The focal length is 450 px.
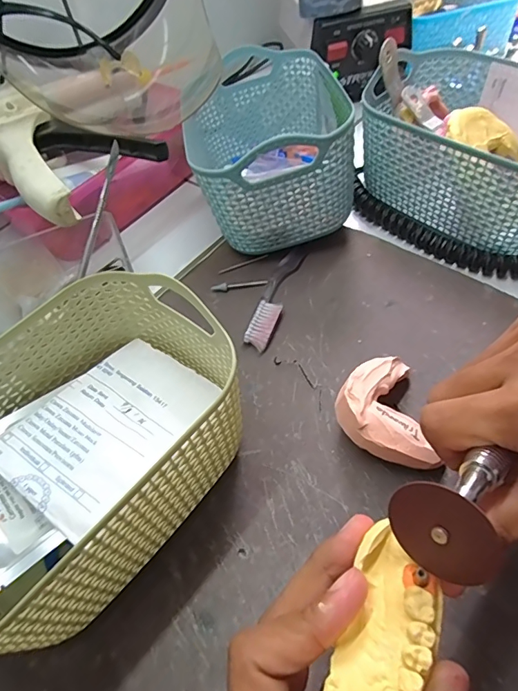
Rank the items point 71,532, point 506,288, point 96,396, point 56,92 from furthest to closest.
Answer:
point 56,92, point 506,288, point 96,396, point 71,532

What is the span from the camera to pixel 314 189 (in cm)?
30.7

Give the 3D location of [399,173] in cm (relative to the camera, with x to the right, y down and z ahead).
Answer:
(10.7, -13.1, 33.9)

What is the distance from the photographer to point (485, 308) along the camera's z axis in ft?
1.007

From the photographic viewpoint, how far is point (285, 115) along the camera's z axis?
415 millimetres

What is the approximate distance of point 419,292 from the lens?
323mm

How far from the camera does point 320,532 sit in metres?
0.235

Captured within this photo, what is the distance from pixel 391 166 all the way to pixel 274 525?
27.1 centimetres

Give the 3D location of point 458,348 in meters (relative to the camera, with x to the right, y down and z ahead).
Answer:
(0.130, 0.002, 0.290)

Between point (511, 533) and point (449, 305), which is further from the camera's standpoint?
point (449, 305)

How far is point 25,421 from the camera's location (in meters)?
0.236

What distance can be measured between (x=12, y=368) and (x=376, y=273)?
0.251 m

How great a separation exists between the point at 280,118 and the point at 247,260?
0.160 meters

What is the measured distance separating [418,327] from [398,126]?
0.141 meters

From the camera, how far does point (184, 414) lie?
0.246 m

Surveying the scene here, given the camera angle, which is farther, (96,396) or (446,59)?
(446,59)

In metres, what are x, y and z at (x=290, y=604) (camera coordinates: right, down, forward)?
(0.011, 0.092, 0.159)

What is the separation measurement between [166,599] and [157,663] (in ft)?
0.086

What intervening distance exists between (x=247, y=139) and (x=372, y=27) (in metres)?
0.165

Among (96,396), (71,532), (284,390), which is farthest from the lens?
(284,390)

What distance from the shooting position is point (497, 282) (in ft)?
1.052

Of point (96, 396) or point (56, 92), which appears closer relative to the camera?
point (96, 396)

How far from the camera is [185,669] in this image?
20.5cm
